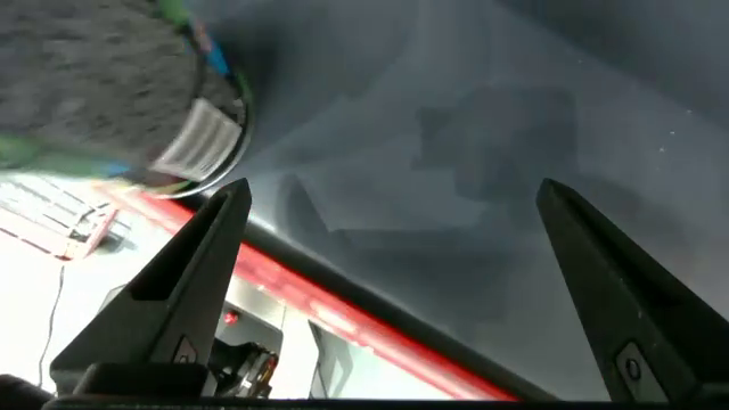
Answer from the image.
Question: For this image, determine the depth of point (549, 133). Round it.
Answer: 7 inches

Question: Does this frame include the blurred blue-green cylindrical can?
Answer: Yes

